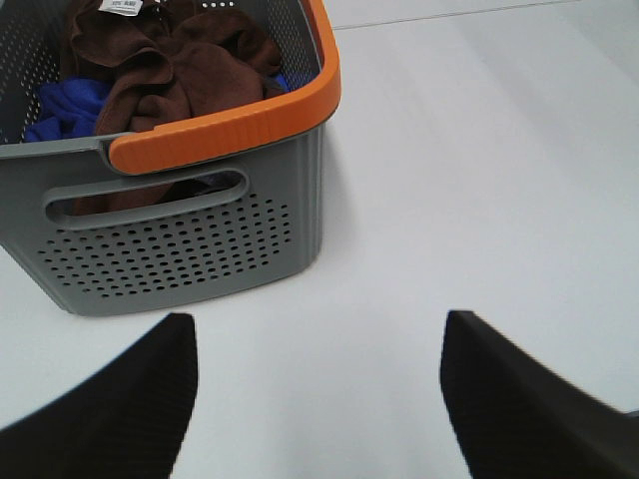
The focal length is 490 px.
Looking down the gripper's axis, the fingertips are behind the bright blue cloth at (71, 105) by 358 mm.
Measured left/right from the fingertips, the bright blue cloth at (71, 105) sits 218 mm left.
